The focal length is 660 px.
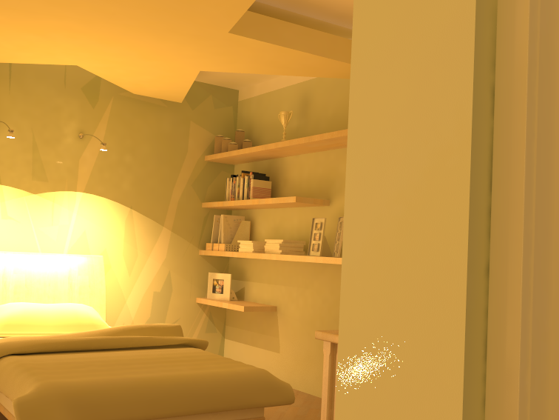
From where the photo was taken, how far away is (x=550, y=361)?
3.90 feet

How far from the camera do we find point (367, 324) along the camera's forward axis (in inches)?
54.1

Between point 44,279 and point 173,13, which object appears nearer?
point 173,13

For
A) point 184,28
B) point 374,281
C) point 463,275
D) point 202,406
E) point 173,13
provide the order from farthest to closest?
point 184,28
point 173,13
point 202,406
point 374,281
point 463,275

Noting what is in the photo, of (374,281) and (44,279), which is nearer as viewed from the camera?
(374,281)

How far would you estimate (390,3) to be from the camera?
1.39 meters

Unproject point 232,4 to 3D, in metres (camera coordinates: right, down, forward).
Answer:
(-0.23, -0.98, 3.13)

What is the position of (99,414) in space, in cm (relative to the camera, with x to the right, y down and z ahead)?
(-72, 81, 260)

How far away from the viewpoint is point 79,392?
101 inches

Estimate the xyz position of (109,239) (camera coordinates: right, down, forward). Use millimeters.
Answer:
(-1321, 230, 5080)

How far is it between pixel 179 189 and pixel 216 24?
2.23 meters

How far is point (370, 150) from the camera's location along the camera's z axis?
1.41 meters

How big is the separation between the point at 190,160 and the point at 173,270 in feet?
3.06

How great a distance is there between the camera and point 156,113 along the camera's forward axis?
17.5 ft

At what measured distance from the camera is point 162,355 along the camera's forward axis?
133 inches

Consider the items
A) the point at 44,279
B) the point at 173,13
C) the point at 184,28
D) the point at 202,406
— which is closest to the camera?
the point at 202,406

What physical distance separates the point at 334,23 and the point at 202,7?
111 cm

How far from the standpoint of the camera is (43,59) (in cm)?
423

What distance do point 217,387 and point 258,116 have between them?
302cm

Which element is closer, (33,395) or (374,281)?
(374,281)

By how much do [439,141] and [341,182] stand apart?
331 cm

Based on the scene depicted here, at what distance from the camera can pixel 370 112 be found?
142 cm

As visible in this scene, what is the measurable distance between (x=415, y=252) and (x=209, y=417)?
1952 millimetres
